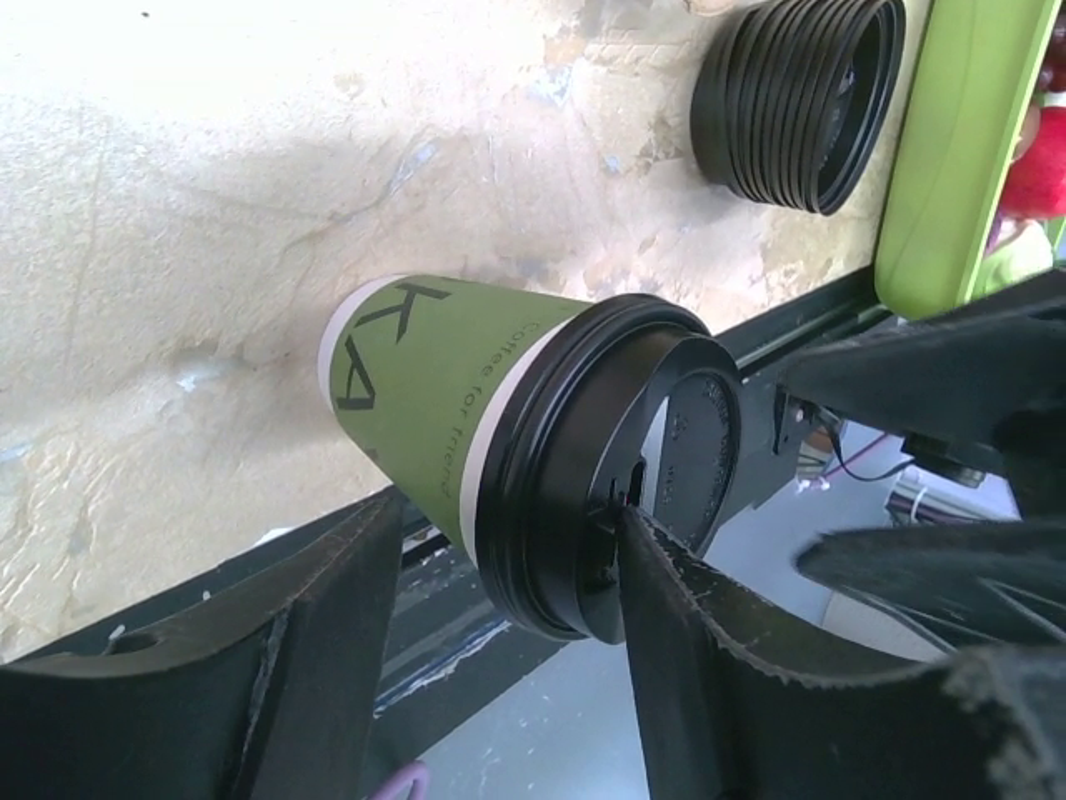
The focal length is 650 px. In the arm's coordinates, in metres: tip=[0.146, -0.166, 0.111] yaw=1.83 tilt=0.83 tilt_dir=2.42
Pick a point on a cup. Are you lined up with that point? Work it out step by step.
Cup: pixel (438, 392)
Spot straight below the gripper: (508, 512)
Error right in the picture ≈ 0.002 m
Error up in the picture ≈ 0.021 m
Picture right, in the arm's axes = (cos(yaw), sin(yaw)) = (cos(1.83), sin(1.83)) = (-0.256, 0.967)
Picture up, in the arm's axes = (-sin(yaw), cos(yaw)) = (-0.967, -0.256)
Move = error right × picture right + error up × picture up = 0.002 × (-0.256, 0.967) + 0.021 × (-0.967, -0.256) = (-0.021, -0.003) m
Goal = tip + move = (0.146, -0.166) + (-0.021, -0.003) = (0.125, -0.169) m
Distance to move = √((-0.021)² + (-0.003)²) = 0.021 m
Lined up (within 0.02 m)? 0.021 ≥ 0.02, so no
